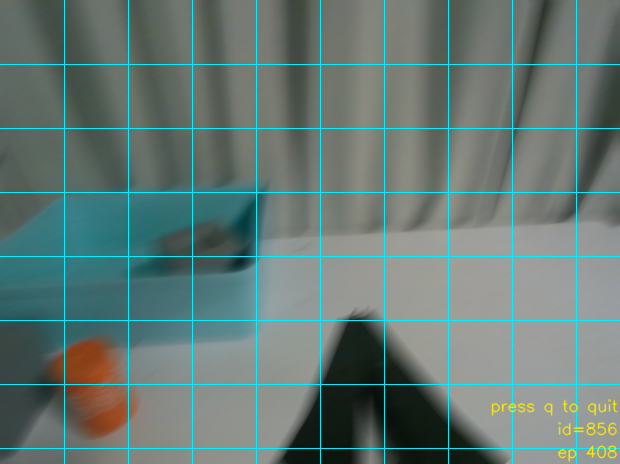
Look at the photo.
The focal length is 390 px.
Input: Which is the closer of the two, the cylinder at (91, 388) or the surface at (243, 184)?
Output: The cylinder at (91, 388)
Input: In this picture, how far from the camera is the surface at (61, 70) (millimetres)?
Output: ~530 millimetres
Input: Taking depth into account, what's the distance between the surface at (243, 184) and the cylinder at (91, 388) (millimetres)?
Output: ~355 millimetres
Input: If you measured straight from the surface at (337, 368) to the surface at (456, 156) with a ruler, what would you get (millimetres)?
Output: ~575 millimetres
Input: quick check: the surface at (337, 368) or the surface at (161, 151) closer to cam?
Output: The surface at (337, 368)
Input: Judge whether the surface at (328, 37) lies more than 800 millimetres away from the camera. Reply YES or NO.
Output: NO
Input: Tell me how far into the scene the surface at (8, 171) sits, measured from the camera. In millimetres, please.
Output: ~587 millimetres
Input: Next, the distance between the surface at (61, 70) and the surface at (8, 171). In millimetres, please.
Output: ~186 millimetres
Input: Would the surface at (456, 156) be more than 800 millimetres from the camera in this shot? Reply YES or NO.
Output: NO
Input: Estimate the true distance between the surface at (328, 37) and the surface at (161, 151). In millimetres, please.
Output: ~297 millimetres
